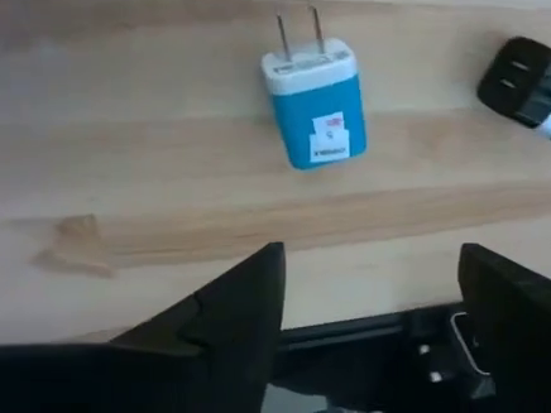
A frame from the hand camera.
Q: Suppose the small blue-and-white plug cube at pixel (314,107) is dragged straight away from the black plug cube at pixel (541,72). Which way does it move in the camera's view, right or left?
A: left
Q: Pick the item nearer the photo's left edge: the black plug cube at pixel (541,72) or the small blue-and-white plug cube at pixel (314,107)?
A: the small blue-and-white plug cube
